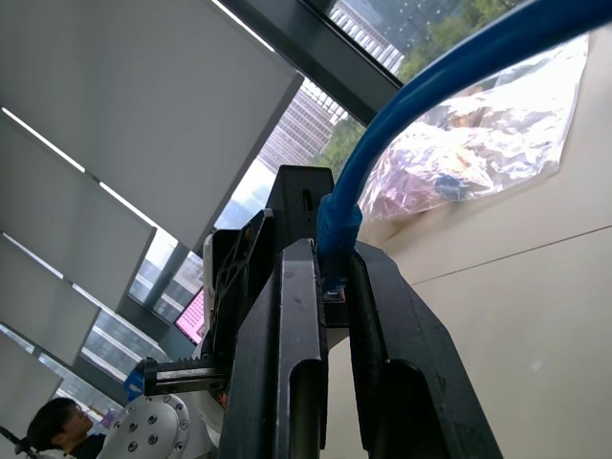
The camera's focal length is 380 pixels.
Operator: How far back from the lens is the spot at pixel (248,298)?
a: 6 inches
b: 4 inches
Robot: a
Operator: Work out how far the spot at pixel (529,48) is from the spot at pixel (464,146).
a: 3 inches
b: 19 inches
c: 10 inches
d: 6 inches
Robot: b
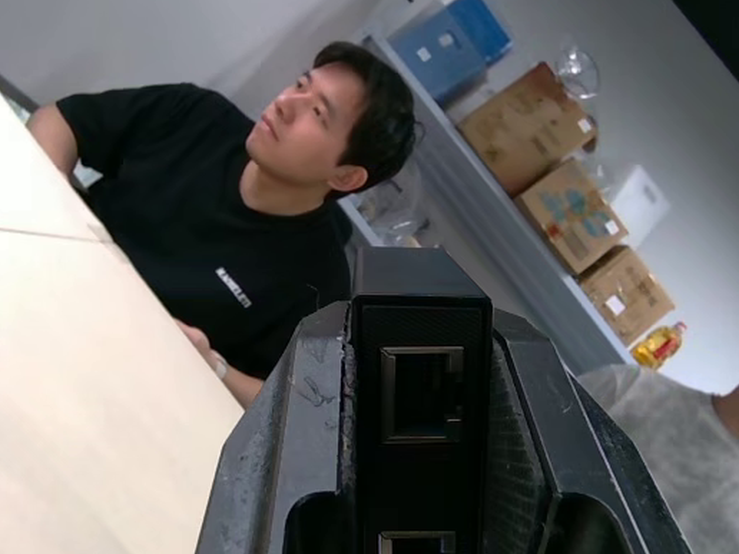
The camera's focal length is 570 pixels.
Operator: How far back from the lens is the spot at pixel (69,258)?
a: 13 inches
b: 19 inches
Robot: b
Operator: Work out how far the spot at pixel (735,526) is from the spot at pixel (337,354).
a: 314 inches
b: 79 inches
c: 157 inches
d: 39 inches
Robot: d
